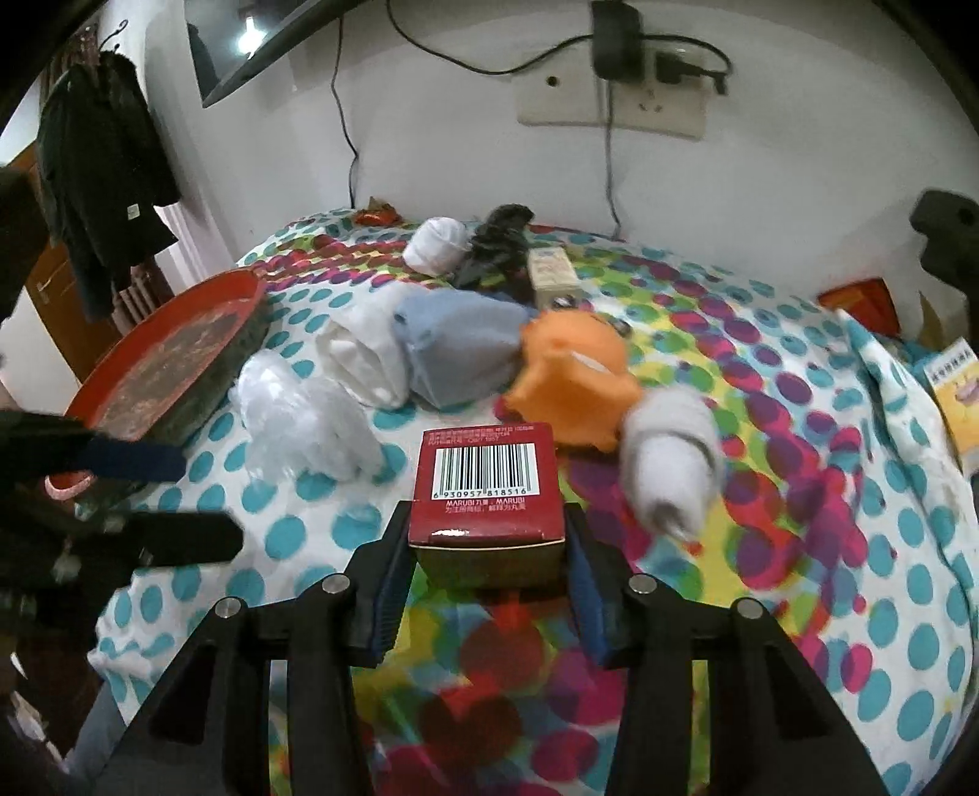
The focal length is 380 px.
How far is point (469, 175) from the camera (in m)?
0.35
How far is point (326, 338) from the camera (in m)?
0.19
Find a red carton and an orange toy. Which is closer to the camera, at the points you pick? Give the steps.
Red carton: at (487, 512), depth ~ 10.1 cm
Orange toy: at (576, 382), depth ~ 13.6 cm
Depths: 10.1 < 13.6
Answer: red carton
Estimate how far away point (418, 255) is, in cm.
28.5
